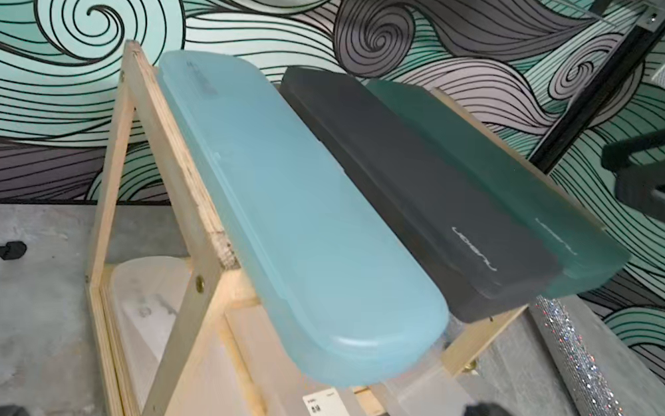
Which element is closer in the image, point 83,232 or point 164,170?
point 164,170

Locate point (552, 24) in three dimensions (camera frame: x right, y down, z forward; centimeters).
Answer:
(29.9, -24.5, 68.5)

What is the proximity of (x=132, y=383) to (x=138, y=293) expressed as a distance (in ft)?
0.226

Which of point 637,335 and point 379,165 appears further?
point 637,335

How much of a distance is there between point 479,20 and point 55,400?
61.2cm

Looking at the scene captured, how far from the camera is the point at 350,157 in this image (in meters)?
0.289

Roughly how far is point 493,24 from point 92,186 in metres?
0.543

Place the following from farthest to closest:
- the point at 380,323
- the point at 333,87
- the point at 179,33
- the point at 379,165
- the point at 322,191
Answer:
the point at 179,33
the point at 333,87
the point at 379,165
the point at 322,191
the point at 380,323

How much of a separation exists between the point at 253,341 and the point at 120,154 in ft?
0.588

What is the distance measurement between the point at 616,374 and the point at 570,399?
0.122 meters

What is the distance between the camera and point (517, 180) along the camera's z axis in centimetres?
35.7

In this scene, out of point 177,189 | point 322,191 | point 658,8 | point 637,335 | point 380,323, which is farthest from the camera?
point 637,335

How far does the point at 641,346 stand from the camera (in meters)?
0.805

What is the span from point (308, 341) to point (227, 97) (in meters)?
0.148

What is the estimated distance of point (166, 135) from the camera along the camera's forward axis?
20.7 cm

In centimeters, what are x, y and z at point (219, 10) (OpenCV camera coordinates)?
(-11.5, -18.5, 42.3)

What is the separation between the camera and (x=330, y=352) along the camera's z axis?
160mm

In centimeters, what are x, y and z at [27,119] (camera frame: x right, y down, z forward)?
(-30.2, -8.1, 39.0)

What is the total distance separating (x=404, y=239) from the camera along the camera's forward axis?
0.263 m

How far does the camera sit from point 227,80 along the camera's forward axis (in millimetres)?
266

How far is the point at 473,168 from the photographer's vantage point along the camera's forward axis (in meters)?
0.342

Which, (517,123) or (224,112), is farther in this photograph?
(517,123)

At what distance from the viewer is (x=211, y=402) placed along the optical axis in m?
0.326
